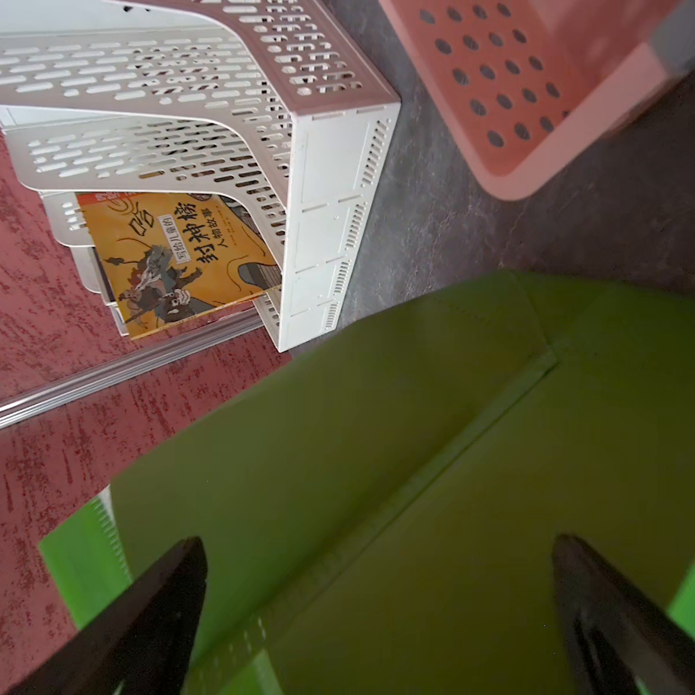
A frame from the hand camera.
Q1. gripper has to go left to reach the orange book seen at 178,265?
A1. Yes.

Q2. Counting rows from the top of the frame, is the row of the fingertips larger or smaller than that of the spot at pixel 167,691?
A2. Smaller.

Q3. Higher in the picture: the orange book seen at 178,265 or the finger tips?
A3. The orange book seen at 178,265.

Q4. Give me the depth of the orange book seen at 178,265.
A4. About 0.388 m.

